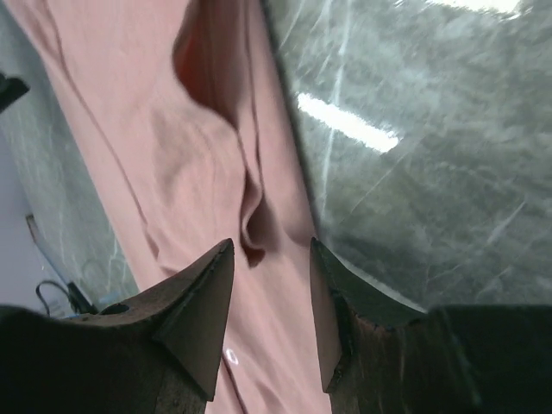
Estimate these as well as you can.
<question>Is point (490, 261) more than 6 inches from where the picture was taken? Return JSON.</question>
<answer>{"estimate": false}</answer>
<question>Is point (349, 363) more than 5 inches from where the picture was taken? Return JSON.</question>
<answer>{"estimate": false}</answer>
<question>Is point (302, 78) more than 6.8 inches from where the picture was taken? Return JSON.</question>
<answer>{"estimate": false}</answer>
